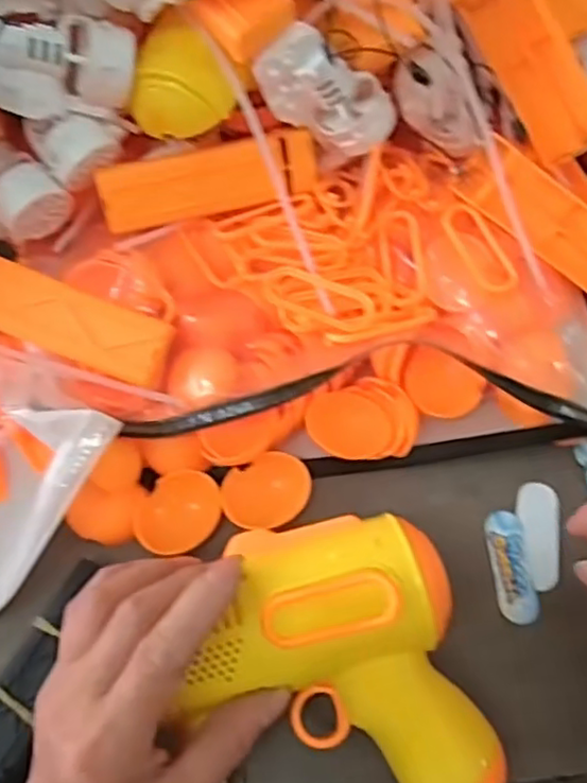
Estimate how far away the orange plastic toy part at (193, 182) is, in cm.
36.0
